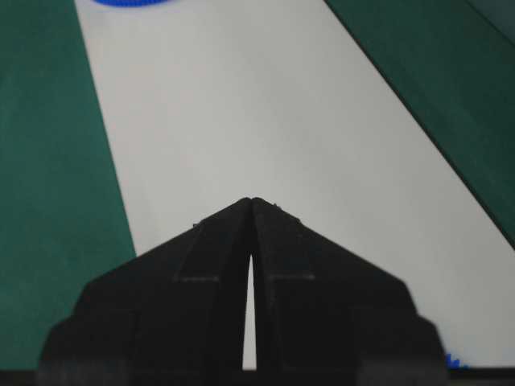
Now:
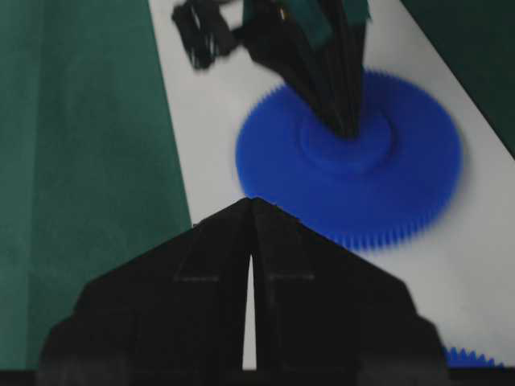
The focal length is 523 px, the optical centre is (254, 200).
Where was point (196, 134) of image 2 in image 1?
[136, 149]
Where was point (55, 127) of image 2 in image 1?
out of view
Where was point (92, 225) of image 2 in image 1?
[36, 248]
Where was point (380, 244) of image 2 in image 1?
hidden
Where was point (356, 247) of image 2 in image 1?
hidden
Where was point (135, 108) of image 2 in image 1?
[74, 127]
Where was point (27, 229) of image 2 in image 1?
out of view
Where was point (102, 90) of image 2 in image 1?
[39, 112]
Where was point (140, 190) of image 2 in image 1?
[83, 209]
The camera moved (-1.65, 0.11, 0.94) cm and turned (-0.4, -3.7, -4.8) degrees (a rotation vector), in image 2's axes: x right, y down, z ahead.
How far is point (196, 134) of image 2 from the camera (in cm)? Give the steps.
Match in image 1: (136, 149)
Lens distortion: small
Corrected for the turn = (136, 149) rotated by (0.4, 3.7, 4.8) degrees = (176, 138)
Disparity in x = 176 - 196 = -20 px
Pixels from centre = 176 - 254 = -78 px
Depth = (focal length * move right - pixels from centre * move ahead) / disparity = (523 * (-1.65) - (-78) * 0.94) / (-20) = (-862.95 - (-73.32)) / (-20) = -789.63 / (-20) = 39.5 cm
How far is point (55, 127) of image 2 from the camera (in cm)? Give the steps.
Match in image 1: out of view, so can't triangulate
Estimated depth ≈ 41.8 cm
